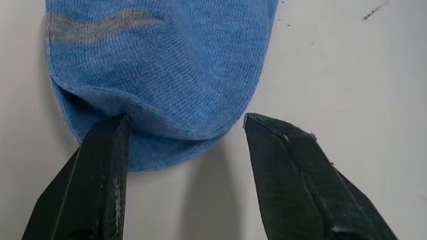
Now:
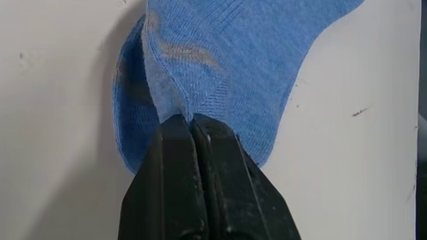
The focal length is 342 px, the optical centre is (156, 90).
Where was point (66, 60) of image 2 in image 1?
out of view
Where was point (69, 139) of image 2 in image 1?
[10, 132]
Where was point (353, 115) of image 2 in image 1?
[364, 18]
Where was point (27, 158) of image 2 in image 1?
out of view
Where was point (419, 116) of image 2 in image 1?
out of view
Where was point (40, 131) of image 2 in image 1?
out of view
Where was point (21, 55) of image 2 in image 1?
out of view
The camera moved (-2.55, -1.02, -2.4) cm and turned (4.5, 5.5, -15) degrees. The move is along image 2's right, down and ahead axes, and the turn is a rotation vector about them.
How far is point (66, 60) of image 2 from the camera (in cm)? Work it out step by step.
Same point in image 1: out of view, so can't triangulate
Depth ≈ 13.4 cm
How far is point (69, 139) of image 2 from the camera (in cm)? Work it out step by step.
Same point in image 1: (10, 132)
Lens distortion: small
With the camera's turn undone = (10, 132) rotated by (-4.5, -5.5, 15) degrees = (-42, 116)
Parallax in x = -42 - 69 = -111 px
Pixels from centre = -42 - 156 = -198 px
Depth = (focal length × move right - pixels from centre × move ahead) / parallax = (342 × (-2.55) - (-198) × (-2.4)) / (-111) = (-872.1 - 475.2) / (-111) = -1347.3 / (-111) = 12.1 cm
